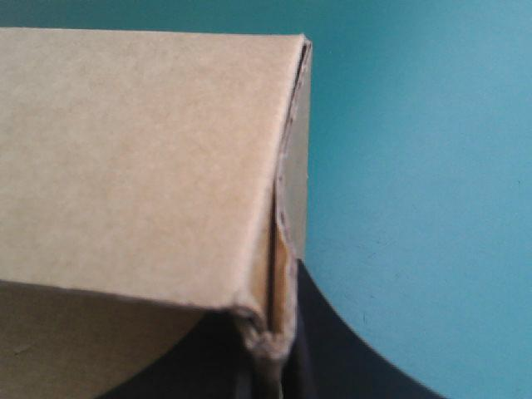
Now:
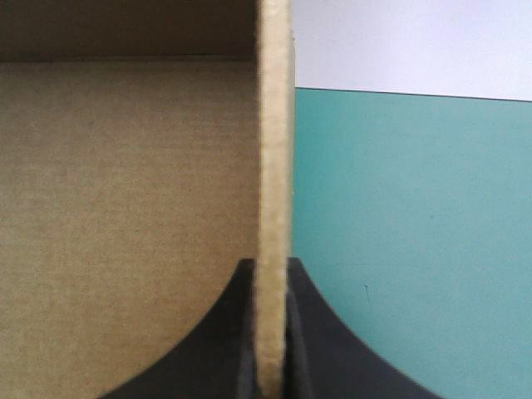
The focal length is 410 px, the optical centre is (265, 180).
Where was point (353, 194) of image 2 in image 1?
[517, 82]
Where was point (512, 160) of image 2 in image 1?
out of view
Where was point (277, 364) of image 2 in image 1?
moved
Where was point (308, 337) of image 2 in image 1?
on the gripper
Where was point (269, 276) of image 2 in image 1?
moved
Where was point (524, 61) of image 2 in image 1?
out of view
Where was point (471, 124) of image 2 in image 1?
out of view
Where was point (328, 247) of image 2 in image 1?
[479, 128]
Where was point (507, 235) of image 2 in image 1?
out of view
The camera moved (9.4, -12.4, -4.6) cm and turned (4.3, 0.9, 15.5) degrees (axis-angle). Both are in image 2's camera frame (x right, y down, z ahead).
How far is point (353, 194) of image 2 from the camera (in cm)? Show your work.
Match in image 1: (517, 82)
Lens distortion: small
Corrected for the turn = (517, 82) rotated by (-4.3, -0.9, -15.5) degrees = (473, 54)
Disparity in y = 54 - 194 = -140 px
Pixels from centre = 54 - 180 = -126 px
Depth = (focal length * move down - pixels from centre * move ahead) / disparity = (410 * (-12.4) - (-126) * (-4.6)) / (-140) = (-5084 - 579.6) / (-140) = -5663.6 / (-140) = 40.5 cm
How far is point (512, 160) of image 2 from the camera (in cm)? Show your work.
Match in image 1: out of view, so can't triangulate
Estimated depth: about 37.8 cm
